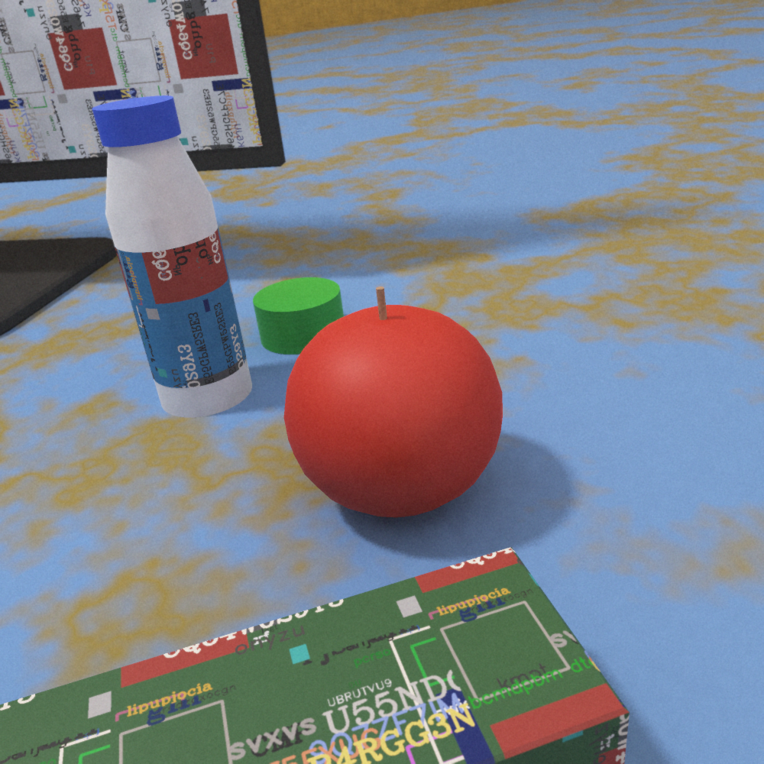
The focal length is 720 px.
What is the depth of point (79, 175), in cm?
42.9
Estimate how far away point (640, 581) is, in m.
0.209
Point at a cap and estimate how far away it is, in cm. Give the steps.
Location: (296, 312)
Endpoints: (257, 324), (342, 307)
Size in pixels = √((342 - 257)² + (324 - 307)²) = 87 px
Actual size ≈ 4.3 cm
Depth = focal length · actual size / size in pixels = 720 · 4.3 / 87 = 35.6 cm
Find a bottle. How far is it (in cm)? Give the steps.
Location: (172, 259)
Endpoints: (120, 267), (222, 244)
Size in pixels = √((222 - 120)² + (267 - 244)²) = 105 px
Actual size ≈ 4.1 cm
Depth = focal length · actual size / size in pixels = 720 · 4.1 / 105 = 28.1 cm
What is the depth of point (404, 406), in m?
0.206
